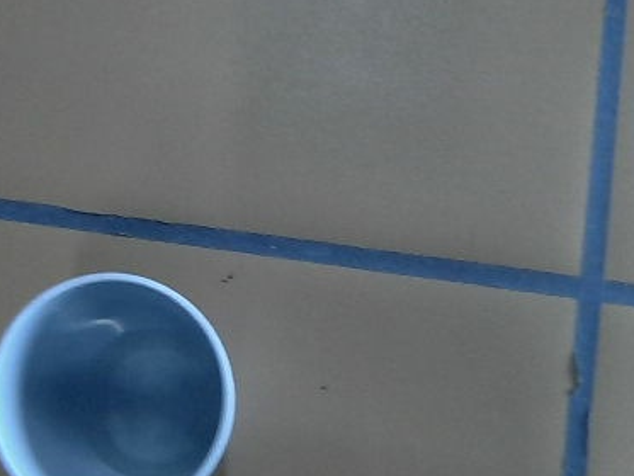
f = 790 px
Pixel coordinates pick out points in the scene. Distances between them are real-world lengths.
| straight-line distance the spot at pixel (534, 403) to the spot at pixel (594, 186) | 10 centimetres. |
| the spot at pixel (330, 135) camera range | 37 centimetres. |
| camera depth of the spot at pixel (522, 255) | 36 centimetres. |
| the spot at pixel (415, 92) depth | 38 centimetres. |
| depth of the spot at pixel (534, 403) | 35 centimetres. |
| camera-to-spot at pixel (34, 109) distance | 37 centimetres. |
| estimated depth of the spot at pixel (594, 186) | 37 centimetres. |
| range to the spot at pixel (294, 153) | 37 centimetres. |
